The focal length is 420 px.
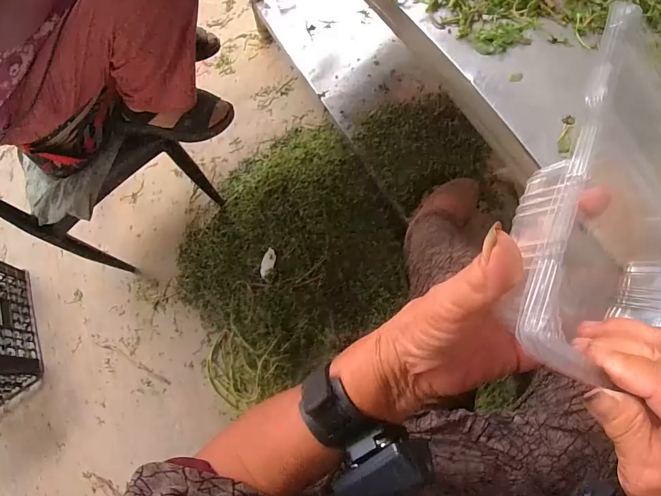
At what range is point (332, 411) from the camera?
0.228 metres

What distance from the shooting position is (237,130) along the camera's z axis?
1.178 meters

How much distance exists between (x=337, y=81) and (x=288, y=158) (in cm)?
22.0

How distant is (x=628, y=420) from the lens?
5.57 inches

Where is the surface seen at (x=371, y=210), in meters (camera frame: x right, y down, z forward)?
(0.089, -0.080, 0.924)

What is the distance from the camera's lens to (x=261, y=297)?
0.981 meters

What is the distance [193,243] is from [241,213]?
0.153m

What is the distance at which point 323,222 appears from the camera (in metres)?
0.961

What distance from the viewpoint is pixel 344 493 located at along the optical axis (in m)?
0.246

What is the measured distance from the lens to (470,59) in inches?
11.40

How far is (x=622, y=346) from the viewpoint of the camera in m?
0.159

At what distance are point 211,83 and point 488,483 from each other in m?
1.283

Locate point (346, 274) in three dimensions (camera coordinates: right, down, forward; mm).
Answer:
(36, 58, 934)

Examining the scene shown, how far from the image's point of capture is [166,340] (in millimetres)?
1035

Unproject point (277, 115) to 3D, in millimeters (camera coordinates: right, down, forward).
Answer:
(-169, -370, 1159)
